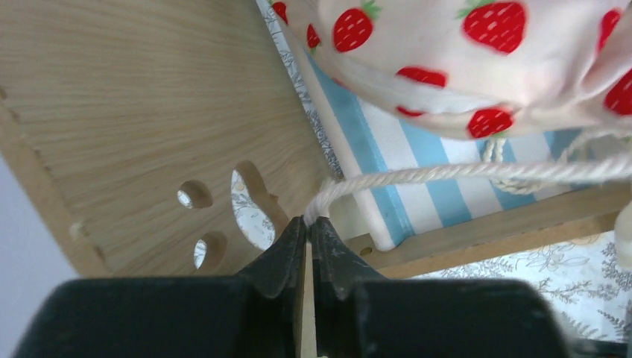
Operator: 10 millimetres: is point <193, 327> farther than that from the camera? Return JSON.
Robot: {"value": true}
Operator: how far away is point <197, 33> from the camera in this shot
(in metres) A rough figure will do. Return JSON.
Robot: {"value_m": 0.17}
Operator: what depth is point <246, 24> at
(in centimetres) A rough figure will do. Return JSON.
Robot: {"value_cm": 24}
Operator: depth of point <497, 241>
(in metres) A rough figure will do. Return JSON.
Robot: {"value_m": 0.19}
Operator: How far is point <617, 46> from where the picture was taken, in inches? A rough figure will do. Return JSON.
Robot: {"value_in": 5}
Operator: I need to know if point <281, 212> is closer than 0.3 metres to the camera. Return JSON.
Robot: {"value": true}
